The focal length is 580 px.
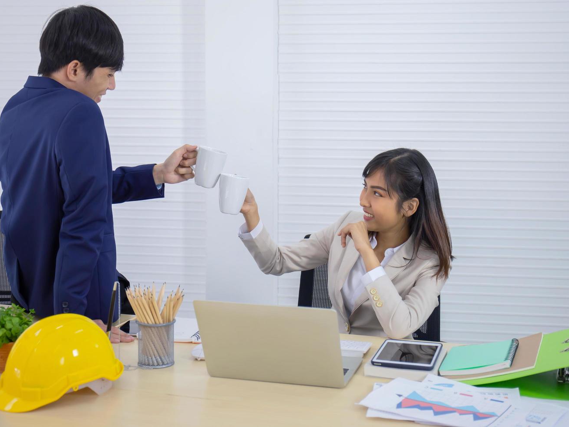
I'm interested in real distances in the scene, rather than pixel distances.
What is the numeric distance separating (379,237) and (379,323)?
1.04ft

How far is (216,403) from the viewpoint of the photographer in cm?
124

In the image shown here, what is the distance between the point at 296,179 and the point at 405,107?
67 centimetres

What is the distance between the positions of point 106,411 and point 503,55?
249 centimetres

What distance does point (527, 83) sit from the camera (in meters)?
2.86

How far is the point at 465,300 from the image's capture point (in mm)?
3000

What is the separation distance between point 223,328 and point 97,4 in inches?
96.4

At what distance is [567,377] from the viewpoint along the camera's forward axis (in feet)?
4.33

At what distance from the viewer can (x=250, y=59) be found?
9.25ft

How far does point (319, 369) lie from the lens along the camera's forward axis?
1.31 m

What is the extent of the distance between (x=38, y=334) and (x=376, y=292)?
3.09ft

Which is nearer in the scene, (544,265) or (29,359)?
(29,359)

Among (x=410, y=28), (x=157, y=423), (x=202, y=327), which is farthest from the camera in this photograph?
(x=410, y=28)

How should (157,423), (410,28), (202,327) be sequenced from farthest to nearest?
1. (410,28)
2. (202,327)
3. (157,423)

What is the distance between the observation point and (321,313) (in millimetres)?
1242

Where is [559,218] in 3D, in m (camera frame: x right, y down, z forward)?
(1.36, 0.02, 2.90)

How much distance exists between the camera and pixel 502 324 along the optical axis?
298cm

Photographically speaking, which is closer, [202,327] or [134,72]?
[202,327]

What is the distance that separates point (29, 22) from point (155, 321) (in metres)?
2.53

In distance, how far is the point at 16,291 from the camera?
5.74 feet

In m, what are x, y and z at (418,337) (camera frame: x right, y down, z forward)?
(0.46, 0.42, 2.00)

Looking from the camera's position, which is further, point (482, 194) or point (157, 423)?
point (482, 194)

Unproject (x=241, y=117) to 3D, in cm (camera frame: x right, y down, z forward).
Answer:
(-21, -47, 286)
